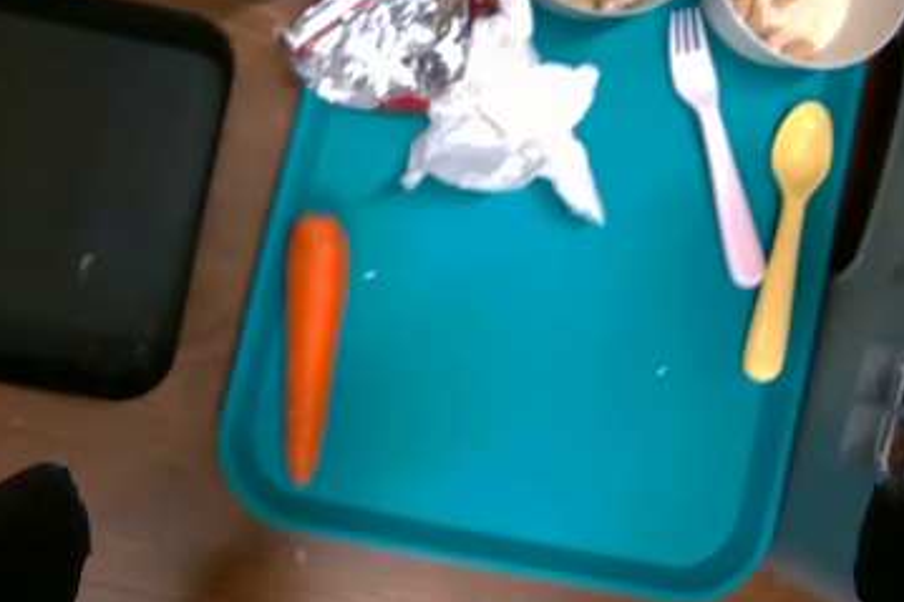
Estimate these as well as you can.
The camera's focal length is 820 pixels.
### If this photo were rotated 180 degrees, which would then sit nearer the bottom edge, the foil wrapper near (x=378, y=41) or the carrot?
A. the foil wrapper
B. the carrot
A.

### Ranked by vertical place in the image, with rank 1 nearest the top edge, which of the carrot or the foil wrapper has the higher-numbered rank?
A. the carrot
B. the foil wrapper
A.

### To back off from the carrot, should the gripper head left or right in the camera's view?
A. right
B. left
A.

